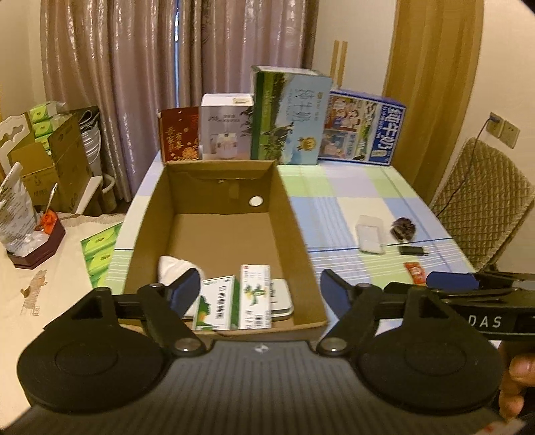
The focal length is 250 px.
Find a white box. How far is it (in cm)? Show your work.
Pixel: (255, 299)
Opposite edges: (239, 296), (270, 296)
Size in pixels = 270 - 239 = 31 px
Actual size: about 4.1 cm
Distance = focal length * actual size / size in pixels = 250 * 4.1 / 31 = 33.1 cm
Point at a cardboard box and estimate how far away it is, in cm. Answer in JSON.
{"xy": [199, 218], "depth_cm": 52.1}
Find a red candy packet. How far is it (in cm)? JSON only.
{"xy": [415, 269], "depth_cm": 43.6}
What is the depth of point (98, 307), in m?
0.078
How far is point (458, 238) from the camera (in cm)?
82.9
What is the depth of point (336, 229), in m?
0.532
